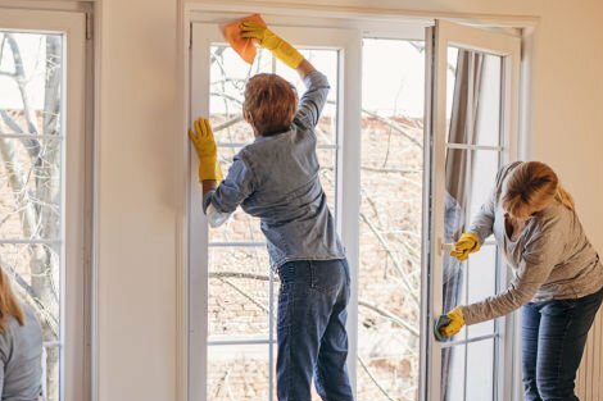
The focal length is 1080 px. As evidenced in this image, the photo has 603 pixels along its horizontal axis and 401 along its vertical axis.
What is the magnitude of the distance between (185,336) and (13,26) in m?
1.36

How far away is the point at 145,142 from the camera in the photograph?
413 cm

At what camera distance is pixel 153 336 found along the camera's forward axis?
414cm

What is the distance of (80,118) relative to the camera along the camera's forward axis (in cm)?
411

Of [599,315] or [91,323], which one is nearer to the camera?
[91,323]

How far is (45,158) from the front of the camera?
410 centimetres

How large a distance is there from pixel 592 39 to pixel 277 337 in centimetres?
201

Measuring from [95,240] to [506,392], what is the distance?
6.55 feet

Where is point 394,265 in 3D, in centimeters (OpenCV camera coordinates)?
(47, 34, 558)

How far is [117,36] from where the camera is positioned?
4109 mm

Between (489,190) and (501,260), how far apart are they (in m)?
0.31

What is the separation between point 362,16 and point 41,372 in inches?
75.8

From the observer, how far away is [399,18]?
14.9 ft

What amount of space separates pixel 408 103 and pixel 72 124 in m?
2.07

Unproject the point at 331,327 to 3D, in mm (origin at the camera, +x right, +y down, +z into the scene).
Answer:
(116, 491, 4175)

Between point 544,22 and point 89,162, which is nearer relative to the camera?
point 89,162

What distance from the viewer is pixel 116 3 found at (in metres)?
4.12

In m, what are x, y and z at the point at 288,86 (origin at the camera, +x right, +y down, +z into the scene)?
(-0.05, -0.42, 4.04)

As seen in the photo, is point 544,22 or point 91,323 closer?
point 91,323

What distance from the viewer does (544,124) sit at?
4875 mm

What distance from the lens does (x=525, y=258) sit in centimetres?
416
